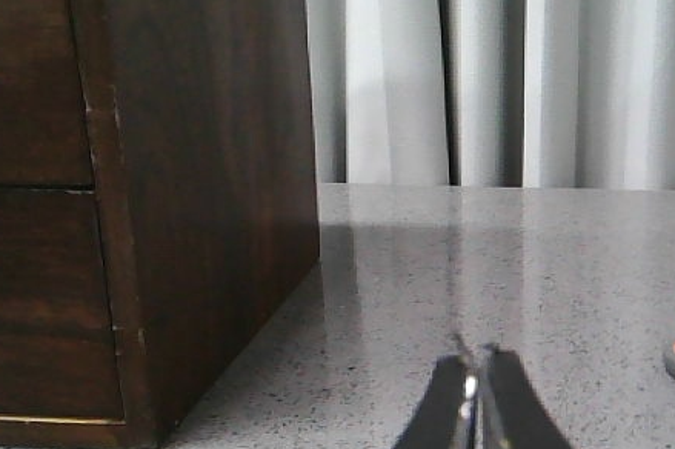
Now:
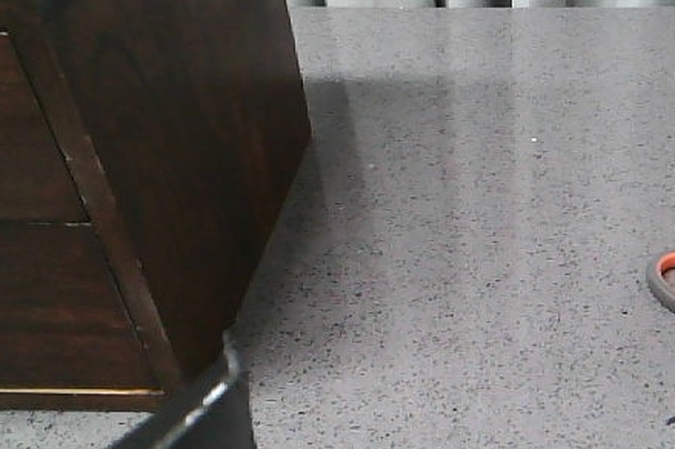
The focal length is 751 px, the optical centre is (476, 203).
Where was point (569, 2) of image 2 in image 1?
[578, 186]
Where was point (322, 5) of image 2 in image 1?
[343, 182]
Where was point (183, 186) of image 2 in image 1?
[190, 201]
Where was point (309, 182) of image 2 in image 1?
[313, 289]
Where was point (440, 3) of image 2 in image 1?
[455, 184]
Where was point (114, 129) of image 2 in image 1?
[137, 98]
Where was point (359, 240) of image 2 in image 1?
[357, 330]
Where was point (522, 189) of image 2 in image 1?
[530, 299]
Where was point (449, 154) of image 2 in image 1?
[457, 275]
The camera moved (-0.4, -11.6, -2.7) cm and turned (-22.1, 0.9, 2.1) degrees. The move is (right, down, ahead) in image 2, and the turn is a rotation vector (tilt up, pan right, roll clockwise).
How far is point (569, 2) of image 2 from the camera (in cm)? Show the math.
In image 1: (578, 186)
Lens distortion: small
With the camera's turn undone = (578, 186) rotated by (22.1, -0.9, -2.1) degrees = (568, -126)
Parallax in y = -126 - 2 = -128 px
Pixels from centre = -126 - 203 = -329 px
Depth = (focal length * move down - pixels from centre * move ahead) / parallax = (751 * (-11.6) - (-329) * (-2.7)) / (-128) = (-8711.6 - 888.3) / (-128) = -9599.9 / (-128) = 75.0 cm
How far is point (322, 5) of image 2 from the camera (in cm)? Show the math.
In image 1: (343, 182)
Lens distortion: small
With the camera's turn undone = (343, 182) rotated by (22.1, -0.9, -2.1) degrees = (312, -121)
Parallax in y = -121 - 5 = -126 px
Pixels from centre = -121 - 203 = -324 px
Depth = (focal length * move down - pixels from centre * move ahead) / parallax = (751 * (-11.6) - (-324) * (-2.7)) / (-126) = (-8711.6 - 874.8) / (-126) = -9586.4 / (-126) = 76.1 cm
